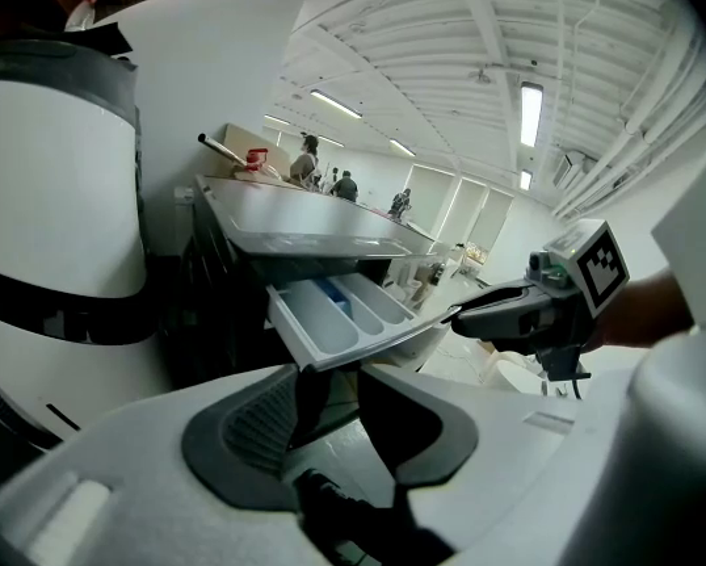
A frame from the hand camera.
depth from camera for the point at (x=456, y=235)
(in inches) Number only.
217.9
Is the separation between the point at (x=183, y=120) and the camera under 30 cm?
no
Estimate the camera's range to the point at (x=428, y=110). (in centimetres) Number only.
274.0
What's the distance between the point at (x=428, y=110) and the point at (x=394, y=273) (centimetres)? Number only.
407.9
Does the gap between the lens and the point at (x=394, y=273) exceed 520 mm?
no
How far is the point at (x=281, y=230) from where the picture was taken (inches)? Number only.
8.6
